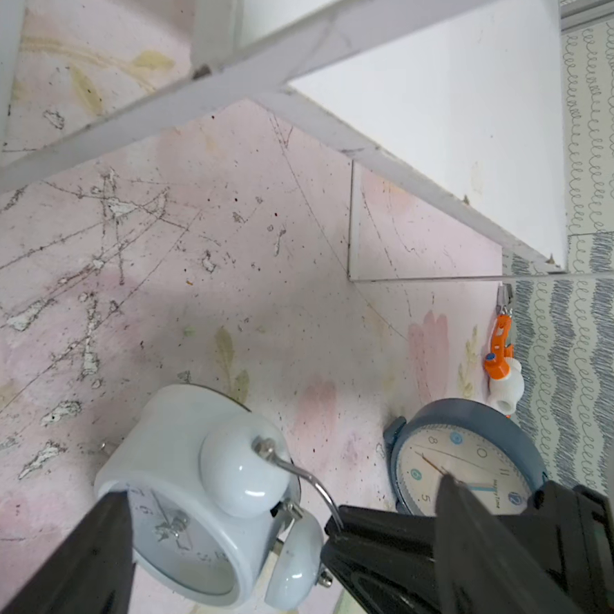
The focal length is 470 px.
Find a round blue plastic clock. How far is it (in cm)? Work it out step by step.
Location: (458, 438)
Edge pixels: (388, 457), (539, 454)
Size in the image = √((539 - 388)² + (457 - 454)²) = 151 px
Physical size ≈ 12.1 cm
Depth = focal length × physical size / size in the image = 470 × 12.1 / 151 = 37.7 cm
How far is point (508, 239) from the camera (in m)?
0.218
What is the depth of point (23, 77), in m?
0.212
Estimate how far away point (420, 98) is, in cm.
14.7
